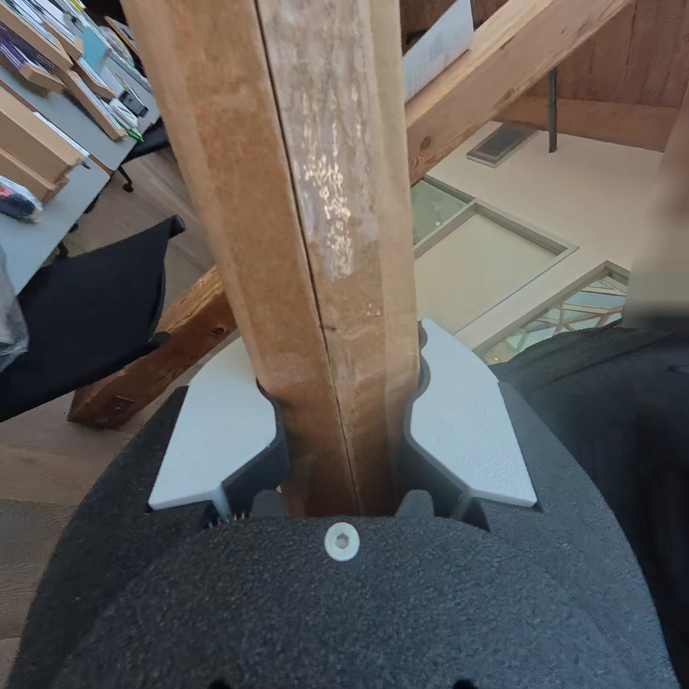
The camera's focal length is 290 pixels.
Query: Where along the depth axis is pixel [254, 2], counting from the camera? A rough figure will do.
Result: 5 cm.
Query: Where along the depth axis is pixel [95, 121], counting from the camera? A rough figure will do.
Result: 114 cm.
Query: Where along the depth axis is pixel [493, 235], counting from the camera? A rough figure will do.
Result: 227 cm.
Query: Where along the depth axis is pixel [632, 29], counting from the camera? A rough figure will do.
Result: 177 cm.
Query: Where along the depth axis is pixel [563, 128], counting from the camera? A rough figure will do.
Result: 228 cm.
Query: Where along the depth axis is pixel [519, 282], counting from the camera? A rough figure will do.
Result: 196 cm.
